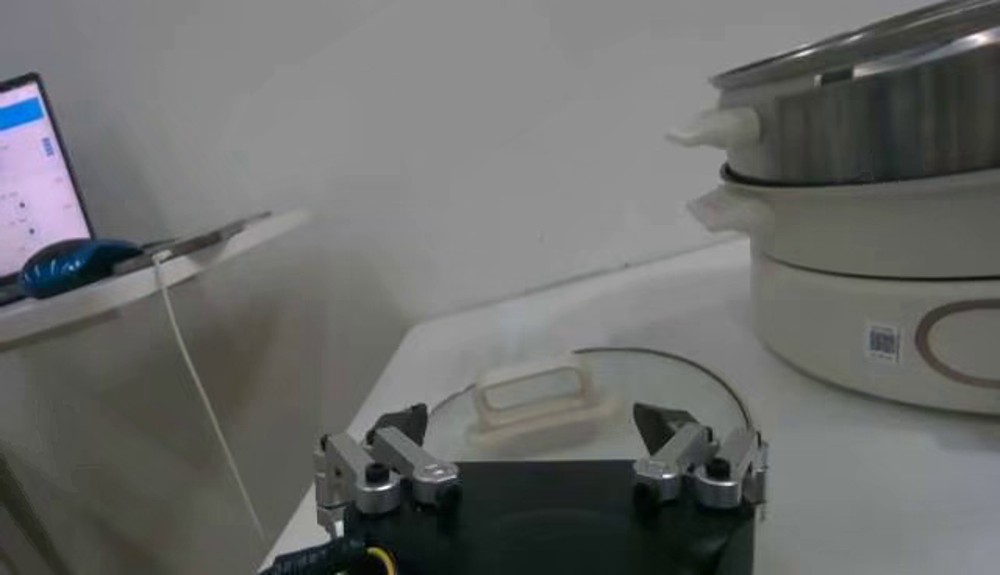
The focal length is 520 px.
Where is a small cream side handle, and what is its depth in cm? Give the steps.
Location: (724, 128)
Edge pixels: (675, 128), (760, 128)
Apparent size = 760 - 675 = 85 px
Physical size: about 5.9 cm
Depth = focal length * physical size / apparent size = 520 * 5.9 / 85 = 36.1 cm
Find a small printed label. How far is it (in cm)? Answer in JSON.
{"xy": [883, 339], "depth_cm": 30.0}
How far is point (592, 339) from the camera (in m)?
0.54
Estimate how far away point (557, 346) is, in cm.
54.7
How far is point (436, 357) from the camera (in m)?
0.61
